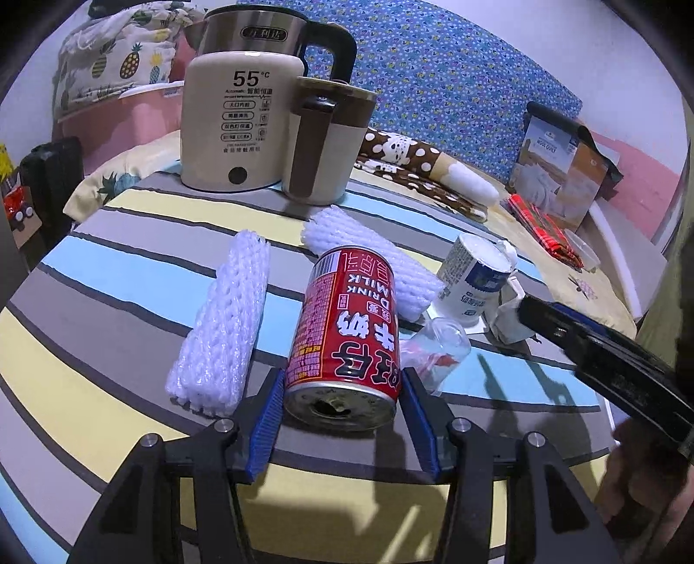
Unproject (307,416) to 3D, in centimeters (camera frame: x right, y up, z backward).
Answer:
(-1.6, -5.0, -11.1)

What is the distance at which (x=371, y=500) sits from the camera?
0.325 ft

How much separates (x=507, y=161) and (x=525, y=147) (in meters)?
0.160

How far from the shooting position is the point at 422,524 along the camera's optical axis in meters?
0.093

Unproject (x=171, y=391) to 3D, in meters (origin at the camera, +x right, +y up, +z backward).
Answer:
(-0.078, -0.039, -0.098)

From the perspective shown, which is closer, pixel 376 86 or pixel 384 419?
pixel 384 419

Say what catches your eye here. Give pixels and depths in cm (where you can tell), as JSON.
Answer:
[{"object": "brown-lidded mug", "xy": [325, 143]}, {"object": "red milk drink can", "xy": [347, 334], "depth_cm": 10.3}, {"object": "cream kettle", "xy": [243, 116], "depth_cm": 19.9}]

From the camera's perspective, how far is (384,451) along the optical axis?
119 mm

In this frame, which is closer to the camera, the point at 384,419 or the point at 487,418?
the point at 384,419

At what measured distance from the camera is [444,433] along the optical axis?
72mm

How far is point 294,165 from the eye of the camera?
20.4 centimetres

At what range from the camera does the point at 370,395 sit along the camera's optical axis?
9.3 centimetres

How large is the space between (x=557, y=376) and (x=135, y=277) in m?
0.365

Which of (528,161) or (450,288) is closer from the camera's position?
(450,288)

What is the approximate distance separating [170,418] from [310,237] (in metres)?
0.155

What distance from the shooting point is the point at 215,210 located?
222 millimetres

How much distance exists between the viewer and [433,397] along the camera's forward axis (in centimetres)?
9.1

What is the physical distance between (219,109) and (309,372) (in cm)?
25.3
